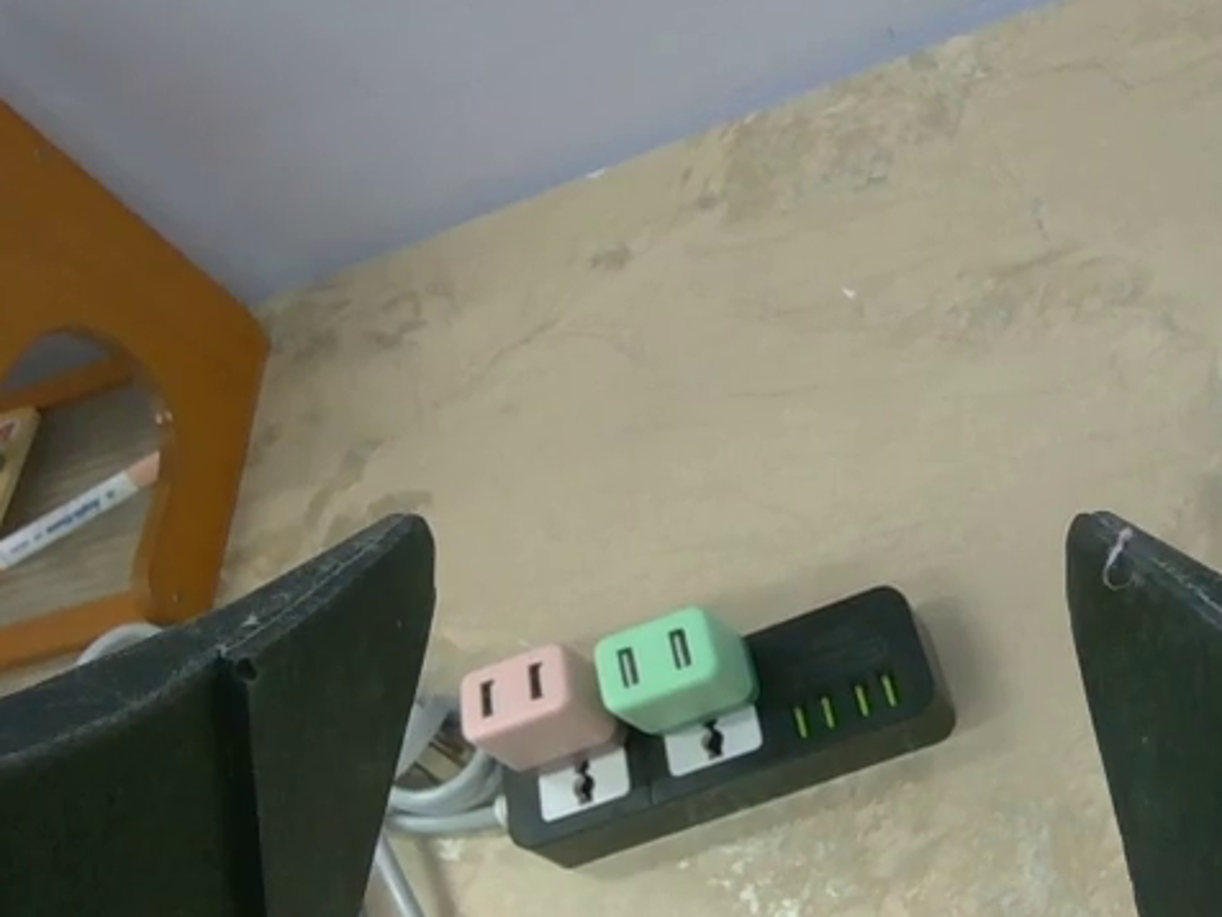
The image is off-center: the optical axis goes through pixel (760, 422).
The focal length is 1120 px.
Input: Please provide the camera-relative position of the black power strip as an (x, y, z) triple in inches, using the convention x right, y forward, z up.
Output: [1.1, 14.5, -3.7]
